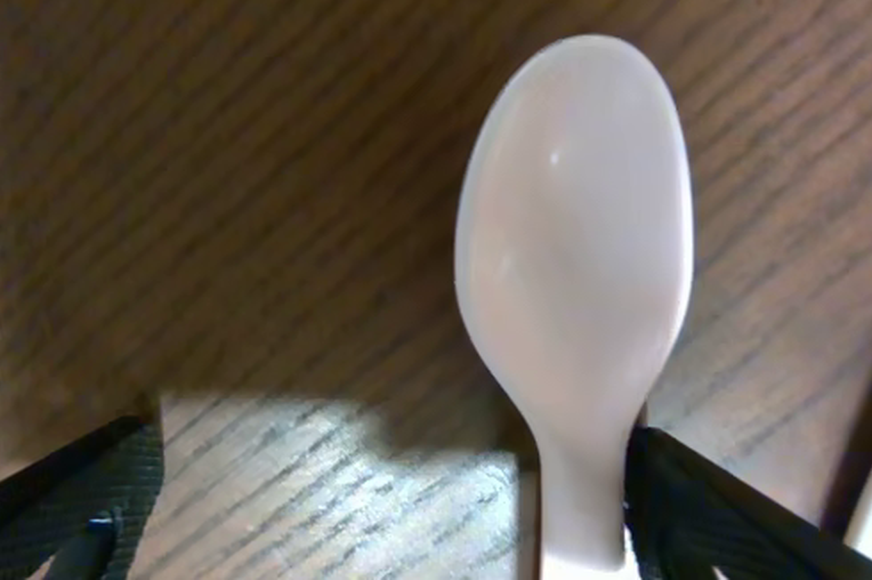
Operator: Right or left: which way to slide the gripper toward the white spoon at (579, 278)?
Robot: right
